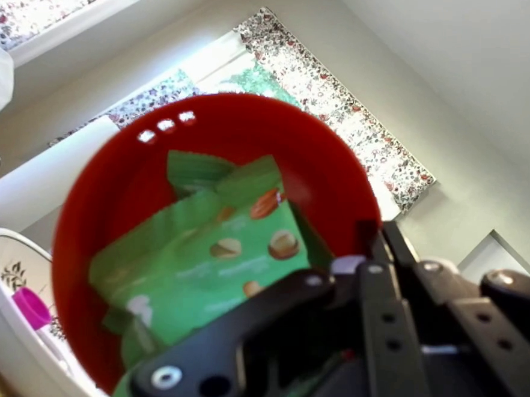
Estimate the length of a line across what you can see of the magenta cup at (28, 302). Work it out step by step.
True size ≈ 6.0 cm
Edge pixels: (19, 288), (44, 325)
Size in pixels = √((44 - 19)² + (325 - 288)²) = 45 px
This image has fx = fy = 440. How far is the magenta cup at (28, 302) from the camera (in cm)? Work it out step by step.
Distance from the camera = focal length × true size / size in pixels = 440 × 6.0 / 45 = 58.7 cm
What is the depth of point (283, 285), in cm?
11.7
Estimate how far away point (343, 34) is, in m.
2.464
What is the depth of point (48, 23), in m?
1.775
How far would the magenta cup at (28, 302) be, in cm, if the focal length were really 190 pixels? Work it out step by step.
Distance from the camera = focal length × true size / size in pixels = 190 × 6.0 / 45 = 25.3 cm
